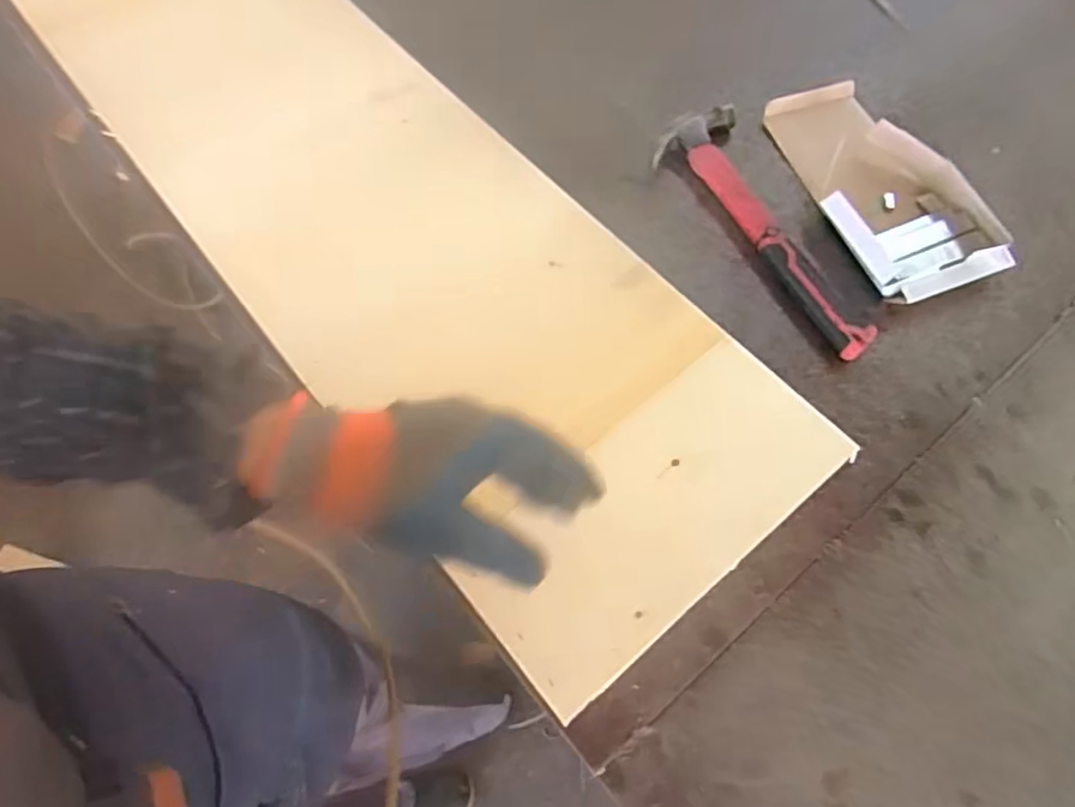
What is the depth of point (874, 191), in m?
0.699
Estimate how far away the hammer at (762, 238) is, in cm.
70.2
